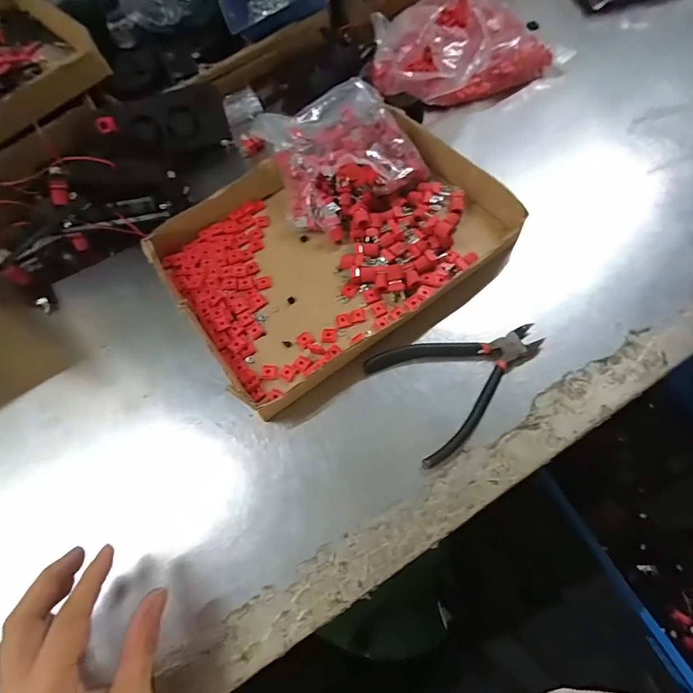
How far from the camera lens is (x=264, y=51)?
53.6 centimetres

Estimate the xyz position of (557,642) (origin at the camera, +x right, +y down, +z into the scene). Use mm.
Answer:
(216, 303, 437)

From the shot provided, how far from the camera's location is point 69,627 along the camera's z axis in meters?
0.244

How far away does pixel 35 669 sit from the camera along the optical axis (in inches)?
9.00

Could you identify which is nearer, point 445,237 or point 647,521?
point 445,237

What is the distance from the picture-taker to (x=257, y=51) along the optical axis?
53.3 cm

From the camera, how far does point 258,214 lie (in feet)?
1.519

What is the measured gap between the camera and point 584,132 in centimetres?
48.9

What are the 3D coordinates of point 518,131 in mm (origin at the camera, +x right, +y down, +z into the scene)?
(211, -264, 526)

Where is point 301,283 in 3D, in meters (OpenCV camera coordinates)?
(-0.044, -0.062, 0.420)

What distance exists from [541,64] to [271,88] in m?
0.331

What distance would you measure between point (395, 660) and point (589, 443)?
0.563 metres

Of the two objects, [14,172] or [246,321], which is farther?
[14,172]

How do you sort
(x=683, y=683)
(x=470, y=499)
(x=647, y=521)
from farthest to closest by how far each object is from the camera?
(x=647, y=521) > (x=683, y=683) > (x=470, y=499)

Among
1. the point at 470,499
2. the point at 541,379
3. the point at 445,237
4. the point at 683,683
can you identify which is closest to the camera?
the point at 470,499

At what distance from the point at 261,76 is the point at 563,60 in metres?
0.372

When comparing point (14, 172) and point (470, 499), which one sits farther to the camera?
point (14, 172)

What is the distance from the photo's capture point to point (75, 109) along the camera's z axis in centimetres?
48.3

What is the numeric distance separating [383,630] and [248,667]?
296 millimetres

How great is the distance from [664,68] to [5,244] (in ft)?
2.571

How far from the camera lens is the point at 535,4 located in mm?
575

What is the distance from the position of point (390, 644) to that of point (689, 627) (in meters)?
0.553

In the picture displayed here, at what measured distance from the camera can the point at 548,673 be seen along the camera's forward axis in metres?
0.419
